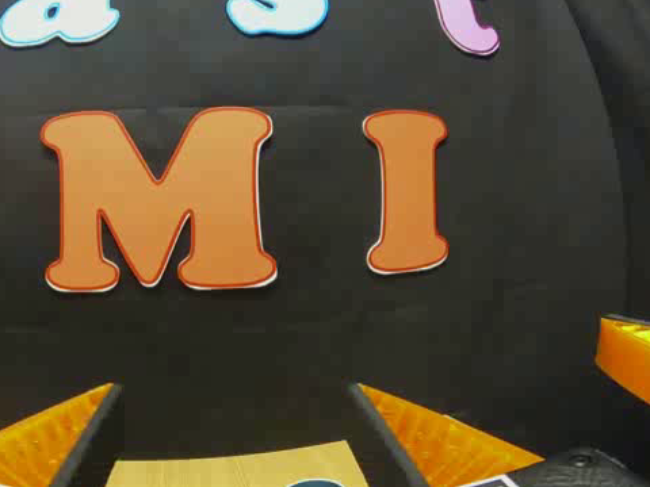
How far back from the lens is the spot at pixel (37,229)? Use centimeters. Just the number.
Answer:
61.2
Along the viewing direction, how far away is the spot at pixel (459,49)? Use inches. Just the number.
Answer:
32.6
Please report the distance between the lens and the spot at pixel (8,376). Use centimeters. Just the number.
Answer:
60.6
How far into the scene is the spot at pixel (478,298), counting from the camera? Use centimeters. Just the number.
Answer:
84.3
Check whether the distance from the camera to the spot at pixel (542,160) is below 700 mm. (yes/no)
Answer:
no
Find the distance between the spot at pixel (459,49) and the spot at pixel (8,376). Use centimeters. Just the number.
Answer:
117.7
